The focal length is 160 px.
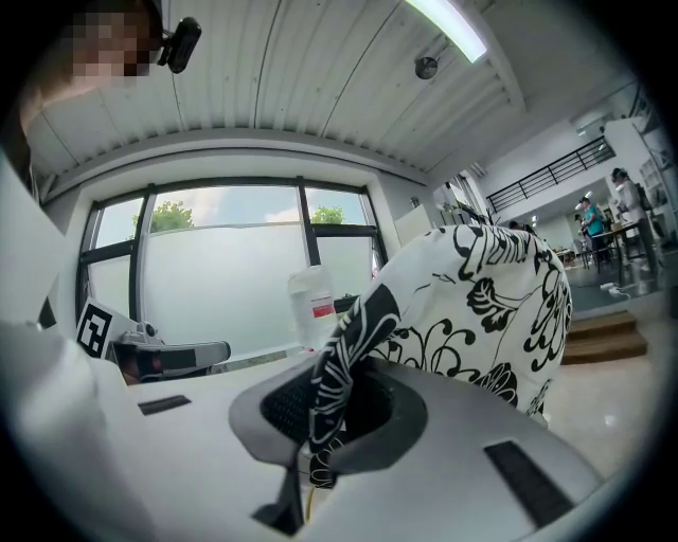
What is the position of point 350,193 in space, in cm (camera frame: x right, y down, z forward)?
(17.9, -109.3, 206.1)

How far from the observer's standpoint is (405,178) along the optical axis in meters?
2.178

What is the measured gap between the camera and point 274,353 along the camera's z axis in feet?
4.200

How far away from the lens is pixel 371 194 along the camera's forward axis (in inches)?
79.29

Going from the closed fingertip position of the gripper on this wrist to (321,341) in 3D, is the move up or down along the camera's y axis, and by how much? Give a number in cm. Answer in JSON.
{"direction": "down", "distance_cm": 32.2}

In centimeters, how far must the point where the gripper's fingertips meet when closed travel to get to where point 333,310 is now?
82.6

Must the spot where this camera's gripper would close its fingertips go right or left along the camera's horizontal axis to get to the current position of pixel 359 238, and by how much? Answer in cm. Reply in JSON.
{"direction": "right", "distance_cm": 28.7}

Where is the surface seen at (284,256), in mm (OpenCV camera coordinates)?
(-503, -154, 1489)

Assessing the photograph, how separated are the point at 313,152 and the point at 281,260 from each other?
1.224 meters

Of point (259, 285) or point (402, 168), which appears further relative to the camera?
point (402, 168)

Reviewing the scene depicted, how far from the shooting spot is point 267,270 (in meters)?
1.398

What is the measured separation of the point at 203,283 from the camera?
1.137m

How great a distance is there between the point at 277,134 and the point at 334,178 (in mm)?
834

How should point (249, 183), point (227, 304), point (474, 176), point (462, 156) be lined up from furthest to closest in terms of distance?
point (474, 176) > point (462, 156) > point (249, 183) > point (227, 304)

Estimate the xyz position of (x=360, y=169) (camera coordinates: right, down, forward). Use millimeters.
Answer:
(291, -1267, 1764)

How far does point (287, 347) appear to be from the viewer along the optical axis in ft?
4.377

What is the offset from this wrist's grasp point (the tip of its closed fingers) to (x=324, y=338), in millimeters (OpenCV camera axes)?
(-60, 305, 732)

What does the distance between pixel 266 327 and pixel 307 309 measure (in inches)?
27.86

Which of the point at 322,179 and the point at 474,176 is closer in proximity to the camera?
the point at 322,179

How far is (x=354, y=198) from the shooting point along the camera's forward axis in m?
2.096

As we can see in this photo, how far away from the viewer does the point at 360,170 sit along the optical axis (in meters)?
1.775

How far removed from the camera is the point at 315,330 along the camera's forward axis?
82.9 centimetres

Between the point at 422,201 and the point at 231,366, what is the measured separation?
310.7cm

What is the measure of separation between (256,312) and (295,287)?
0.694 m

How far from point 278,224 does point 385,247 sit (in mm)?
1251

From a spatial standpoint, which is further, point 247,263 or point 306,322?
point 247,263

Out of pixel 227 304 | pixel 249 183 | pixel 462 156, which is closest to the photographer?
pixel 227 304
